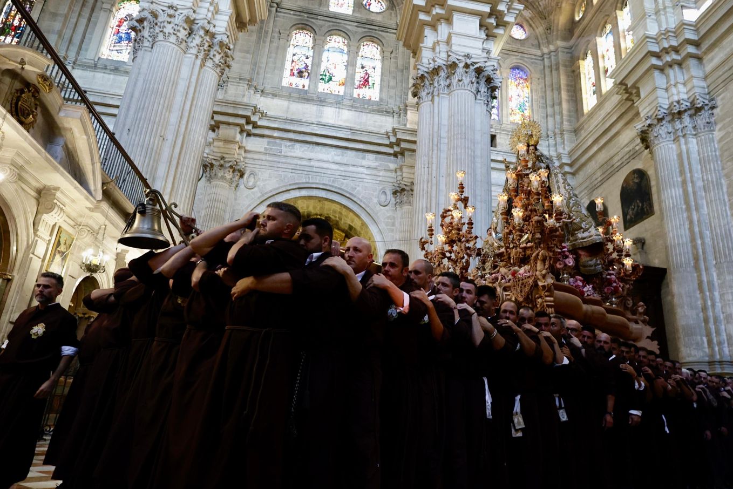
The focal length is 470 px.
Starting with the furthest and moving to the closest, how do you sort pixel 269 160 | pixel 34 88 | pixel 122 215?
pixel 269 160
pixel 122 215
pixel 34 88

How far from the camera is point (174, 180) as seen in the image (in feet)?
30.7

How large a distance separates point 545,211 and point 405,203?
8867 millimetres

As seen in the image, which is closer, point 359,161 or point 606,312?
point 606,312

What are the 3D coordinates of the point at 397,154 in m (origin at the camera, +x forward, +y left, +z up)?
(16.55, -1.13, 3.13)

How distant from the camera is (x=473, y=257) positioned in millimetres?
8279

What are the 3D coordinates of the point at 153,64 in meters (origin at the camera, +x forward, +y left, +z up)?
(9.41, 4.05, 3.44)

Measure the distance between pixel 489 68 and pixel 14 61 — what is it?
8704mm

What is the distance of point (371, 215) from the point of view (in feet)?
52.3

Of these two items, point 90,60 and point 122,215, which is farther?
point 90,60

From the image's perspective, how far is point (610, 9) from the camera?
57.9ft

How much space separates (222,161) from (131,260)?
13.7 metres

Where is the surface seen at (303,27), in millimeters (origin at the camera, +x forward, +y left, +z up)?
(18097, 2315, 8127)

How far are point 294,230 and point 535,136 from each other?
8373 millimetres

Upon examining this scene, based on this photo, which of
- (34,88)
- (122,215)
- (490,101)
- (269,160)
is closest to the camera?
(34,88)

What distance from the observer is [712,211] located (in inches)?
455

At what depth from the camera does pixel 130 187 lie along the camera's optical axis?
29.6 ft

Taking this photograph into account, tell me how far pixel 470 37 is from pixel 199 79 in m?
6.16

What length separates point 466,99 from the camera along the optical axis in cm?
1044

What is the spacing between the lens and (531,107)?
2016 cm

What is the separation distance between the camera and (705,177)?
1200cm

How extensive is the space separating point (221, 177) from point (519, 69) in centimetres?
1375

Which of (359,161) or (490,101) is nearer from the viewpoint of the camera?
(490,101)
